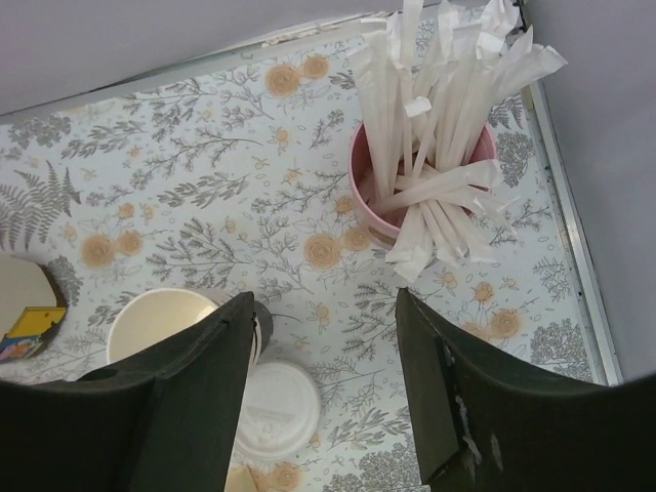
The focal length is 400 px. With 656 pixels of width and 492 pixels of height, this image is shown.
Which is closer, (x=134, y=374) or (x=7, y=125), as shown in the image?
(x=134, y=374)

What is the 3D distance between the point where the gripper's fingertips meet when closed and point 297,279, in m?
0.291

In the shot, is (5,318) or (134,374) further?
(5,318)

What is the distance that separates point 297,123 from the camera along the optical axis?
1.490 ft

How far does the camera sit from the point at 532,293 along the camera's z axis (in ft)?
1.358

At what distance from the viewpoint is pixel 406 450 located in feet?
1.350

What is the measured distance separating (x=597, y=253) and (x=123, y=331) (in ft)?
1.479

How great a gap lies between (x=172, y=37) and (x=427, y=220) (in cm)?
36.9

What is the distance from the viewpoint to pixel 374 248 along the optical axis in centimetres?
43.3

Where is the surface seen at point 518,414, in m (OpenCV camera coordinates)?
(0.026, 0.022, 0.054)

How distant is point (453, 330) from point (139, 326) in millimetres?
239

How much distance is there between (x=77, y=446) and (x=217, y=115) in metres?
0.462

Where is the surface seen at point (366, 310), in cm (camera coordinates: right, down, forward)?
(4.0, 6.3, 42.8)

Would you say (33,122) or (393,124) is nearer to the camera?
(393,124)

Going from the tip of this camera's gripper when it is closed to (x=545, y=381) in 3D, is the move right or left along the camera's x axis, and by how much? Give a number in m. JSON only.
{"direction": "right", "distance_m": 0.039}

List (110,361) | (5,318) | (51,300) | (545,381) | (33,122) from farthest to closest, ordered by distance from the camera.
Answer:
(33,122) → (51,300) → (5,318) → (110,361) → (545,381)

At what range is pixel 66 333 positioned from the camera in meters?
0.457

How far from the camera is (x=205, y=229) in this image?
0.453 m

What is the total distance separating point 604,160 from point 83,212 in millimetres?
565

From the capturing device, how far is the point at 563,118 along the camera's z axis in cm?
43.9

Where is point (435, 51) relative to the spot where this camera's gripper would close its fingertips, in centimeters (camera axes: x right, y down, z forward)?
(6.5, -13.7, 8.9)

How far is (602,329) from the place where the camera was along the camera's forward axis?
16.14 inches

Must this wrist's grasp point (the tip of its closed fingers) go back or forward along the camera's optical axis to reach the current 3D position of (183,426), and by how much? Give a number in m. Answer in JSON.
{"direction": "back", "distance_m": 0.071}

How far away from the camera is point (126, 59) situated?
18.20 inches

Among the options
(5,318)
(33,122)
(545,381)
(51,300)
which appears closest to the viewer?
(545,381)

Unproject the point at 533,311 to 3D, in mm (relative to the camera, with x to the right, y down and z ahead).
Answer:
(211, 62, 412)

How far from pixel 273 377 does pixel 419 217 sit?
0.225 metres
